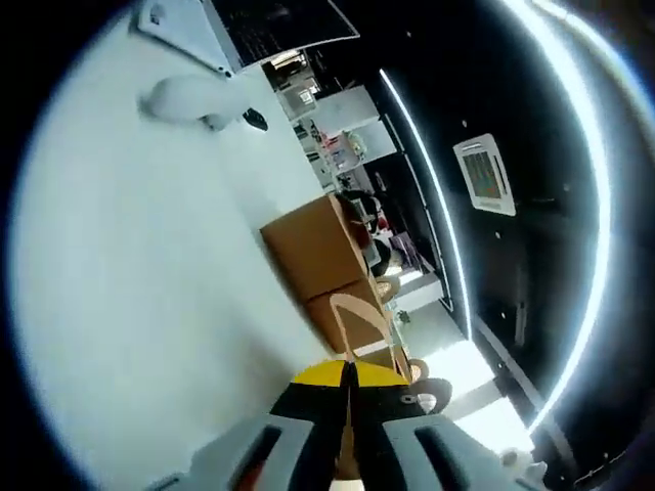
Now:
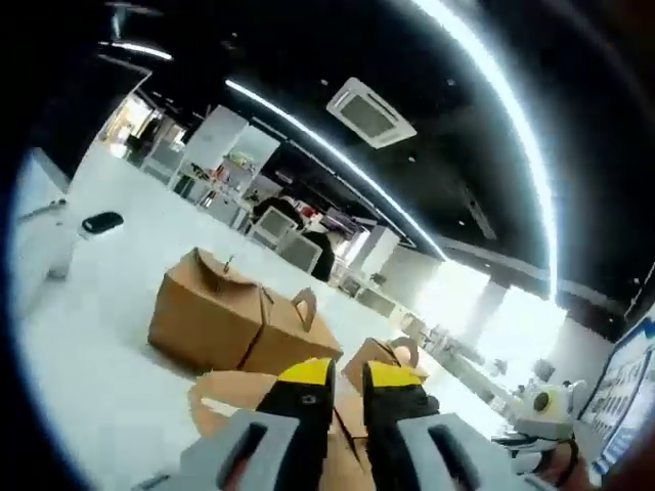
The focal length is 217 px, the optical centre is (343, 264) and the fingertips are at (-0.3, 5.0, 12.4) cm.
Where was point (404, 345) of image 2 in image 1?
[417, 365]
